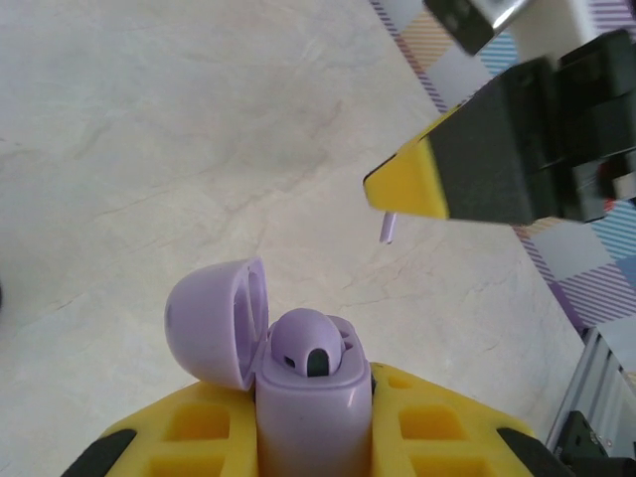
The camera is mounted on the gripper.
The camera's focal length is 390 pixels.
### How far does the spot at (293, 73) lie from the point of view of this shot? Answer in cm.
That's 45.1 centimetres.

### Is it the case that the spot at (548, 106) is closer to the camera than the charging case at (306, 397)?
no

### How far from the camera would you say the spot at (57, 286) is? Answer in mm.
Maybe 226 millimetres.

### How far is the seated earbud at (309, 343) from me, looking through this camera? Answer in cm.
It's roughly 6.2 centimetres from the lens.

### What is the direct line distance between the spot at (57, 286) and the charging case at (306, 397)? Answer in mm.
They're about 224 millimetres apart.

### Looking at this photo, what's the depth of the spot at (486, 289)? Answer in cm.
Its depth is about 49.4 centimetres.

